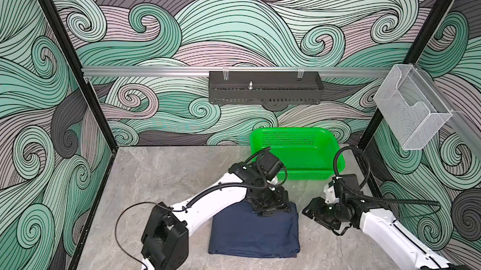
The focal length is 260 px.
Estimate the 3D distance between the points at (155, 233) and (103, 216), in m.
0.557
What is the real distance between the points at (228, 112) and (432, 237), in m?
0.875
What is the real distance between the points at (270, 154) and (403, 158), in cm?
64.6
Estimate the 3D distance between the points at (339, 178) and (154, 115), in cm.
82.6
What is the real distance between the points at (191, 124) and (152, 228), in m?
0.742
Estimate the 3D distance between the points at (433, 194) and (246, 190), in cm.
69.1
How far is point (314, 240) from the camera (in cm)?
94.5
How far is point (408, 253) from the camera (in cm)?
47.8
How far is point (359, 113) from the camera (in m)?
1.163
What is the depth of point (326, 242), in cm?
93.8
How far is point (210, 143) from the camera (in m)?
1.284
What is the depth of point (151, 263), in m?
0.554
